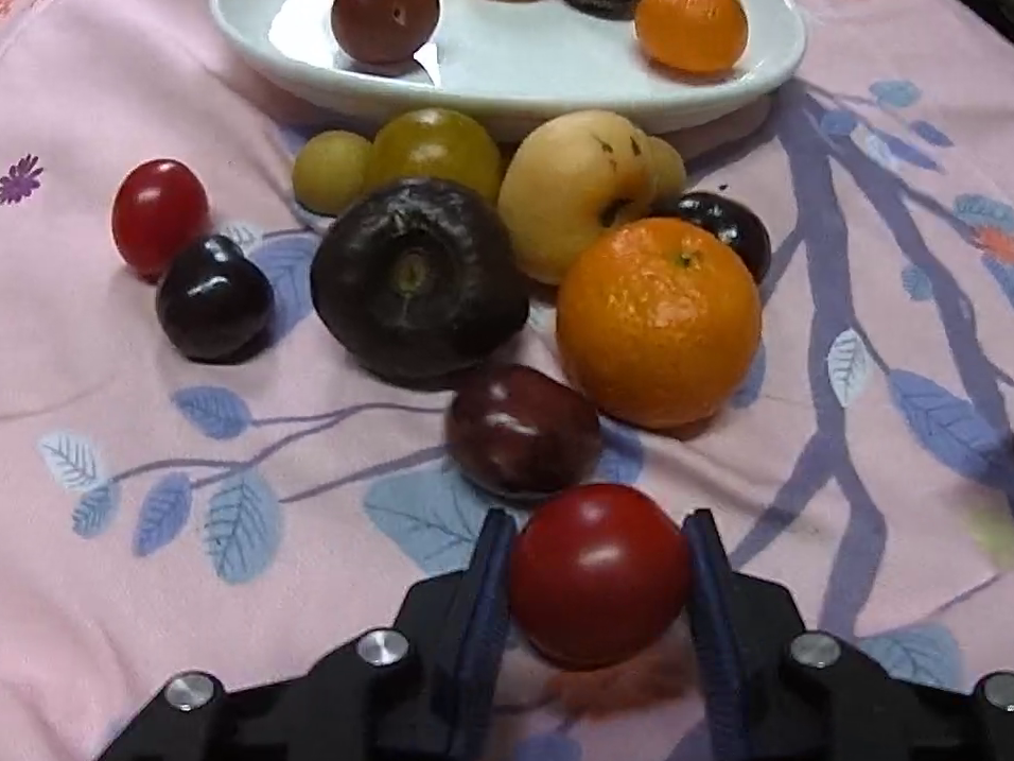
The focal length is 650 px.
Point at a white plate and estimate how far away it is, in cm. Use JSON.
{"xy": [517, 66], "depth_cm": 23.3}
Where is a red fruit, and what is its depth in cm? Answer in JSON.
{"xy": [598, 574], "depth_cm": 10.2}
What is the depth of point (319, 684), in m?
0.068
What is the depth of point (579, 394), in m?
0.131
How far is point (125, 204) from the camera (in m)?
0.140
